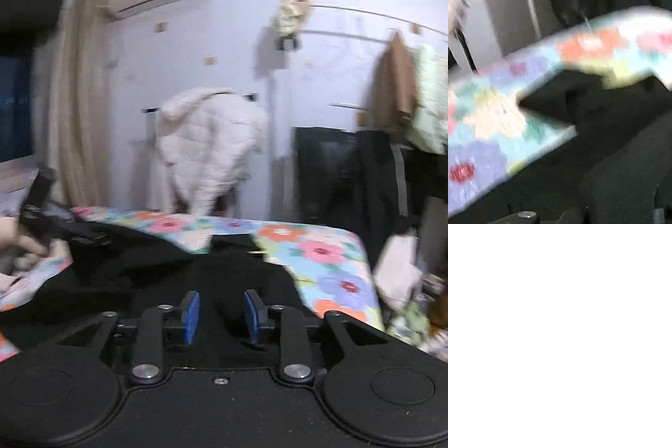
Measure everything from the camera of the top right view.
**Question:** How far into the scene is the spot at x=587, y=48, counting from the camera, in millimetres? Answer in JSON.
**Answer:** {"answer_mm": 708}

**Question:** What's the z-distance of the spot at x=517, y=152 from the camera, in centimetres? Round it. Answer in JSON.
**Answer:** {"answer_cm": 49}

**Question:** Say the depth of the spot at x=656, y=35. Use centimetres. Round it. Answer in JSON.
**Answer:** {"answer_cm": 67}

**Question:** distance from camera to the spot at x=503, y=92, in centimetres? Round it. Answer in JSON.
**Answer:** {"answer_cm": 65}

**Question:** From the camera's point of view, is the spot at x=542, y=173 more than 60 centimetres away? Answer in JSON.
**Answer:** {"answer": false}

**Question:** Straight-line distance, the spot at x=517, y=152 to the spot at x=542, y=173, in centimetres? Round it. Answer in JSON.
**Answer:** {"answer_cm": 11}

